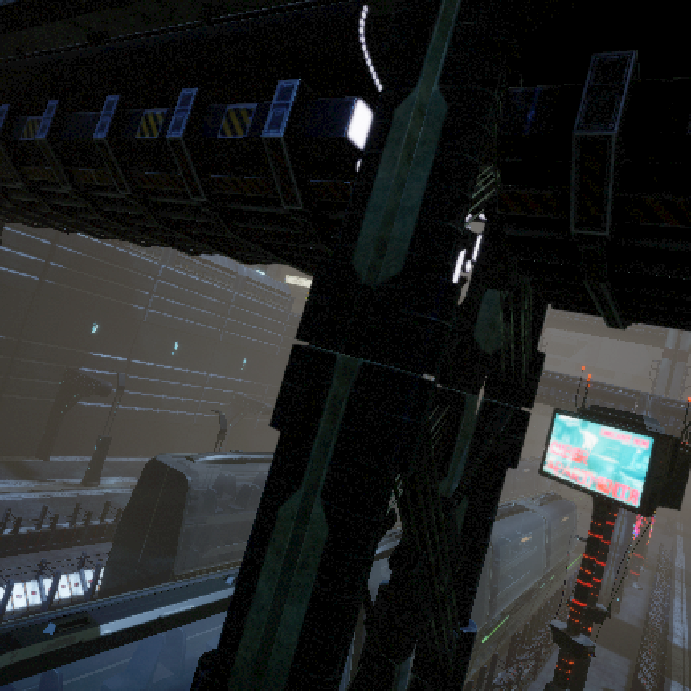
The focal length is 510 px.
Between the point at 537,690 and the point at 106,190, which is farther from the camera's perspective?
the point at 537,690

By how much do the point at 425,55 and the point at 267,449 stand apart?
42.0m

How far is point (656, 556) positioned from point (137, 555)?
46.9m

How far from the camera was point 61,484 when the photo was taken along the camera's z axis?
85.9 ft

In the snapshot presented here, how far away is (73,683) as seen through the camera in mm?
8103

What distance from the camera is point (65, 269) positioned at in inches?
1107

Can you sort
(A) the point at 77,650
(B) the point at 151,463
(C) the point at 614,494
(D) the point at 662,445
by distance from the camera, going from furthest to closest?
(B) the point at 151,463 → (C) the point at 614,494 → (D) the point at 662,445 → (A) the point at 77,650

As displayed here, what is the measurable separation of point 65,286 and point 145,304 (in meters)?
4.64

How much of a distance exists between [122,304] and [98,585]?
17818mm

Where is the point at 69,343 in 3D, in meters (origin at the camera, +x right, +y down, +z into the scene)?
(-14.69, -0.22, 29.39)

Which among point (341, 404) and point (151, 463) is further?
point (151, 463)

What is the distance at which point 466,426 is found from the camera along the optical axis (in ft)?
19.0

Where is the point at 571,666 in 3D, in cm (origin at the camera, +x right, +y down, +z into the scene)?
(453, 636, 1008)

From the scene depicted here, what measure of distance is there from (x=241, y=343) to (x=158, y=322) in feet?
23.3

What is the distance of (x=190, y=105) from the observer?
5079 mm

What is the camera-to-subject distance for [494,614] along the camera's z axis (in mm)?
17799

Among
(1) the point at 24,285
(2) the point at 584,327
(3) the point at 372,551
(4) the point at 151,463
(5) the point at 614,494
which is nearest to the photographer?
(3) the point at 372,551

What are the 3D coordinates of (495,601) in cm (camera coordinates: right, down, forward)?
(548, 917, 1837)

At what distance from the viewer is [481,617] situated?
16.6 metres

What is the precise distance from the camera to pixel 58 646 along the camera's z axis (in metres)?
6.28

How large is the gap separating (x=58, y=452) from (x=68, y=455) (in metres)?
0.68

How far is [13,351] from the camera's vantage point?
27167 mm
